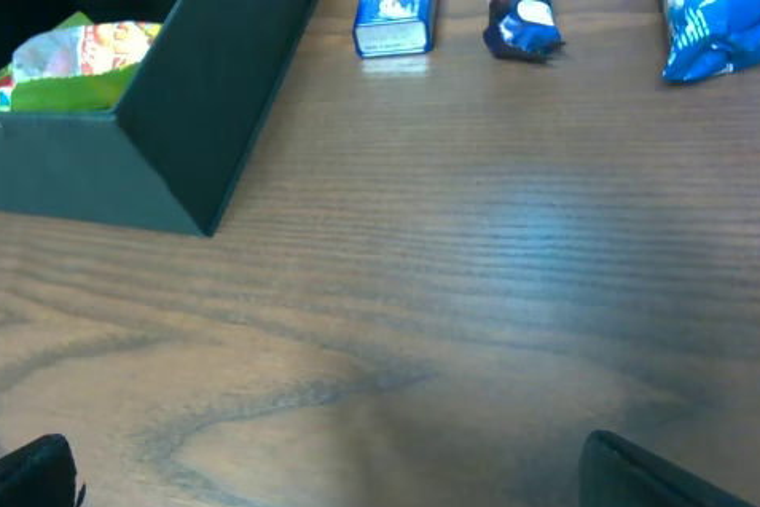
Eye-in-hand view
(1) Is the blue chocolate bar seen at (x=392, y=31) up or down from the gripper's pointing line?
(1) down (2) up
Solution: 2
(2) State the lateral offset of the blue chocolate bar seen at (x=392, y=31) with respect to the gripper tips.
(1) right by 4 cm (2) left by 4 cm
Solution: 1
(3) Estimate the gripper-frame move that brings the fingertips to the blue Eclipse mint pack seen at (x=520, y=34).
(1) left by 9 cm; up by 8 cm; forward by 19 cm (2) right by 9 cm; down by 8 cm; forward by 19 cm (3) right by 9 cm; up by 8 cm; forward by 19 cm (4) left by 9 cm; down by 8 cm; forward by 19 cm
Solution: 3
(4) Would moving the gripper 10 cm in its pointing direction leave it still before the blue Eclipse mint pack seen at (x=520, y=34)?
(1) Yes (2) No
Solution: 1
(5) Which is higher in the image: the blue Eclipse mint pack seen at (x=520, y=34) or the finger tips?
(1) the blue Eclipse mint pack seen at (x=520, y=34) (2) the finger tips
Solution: 1
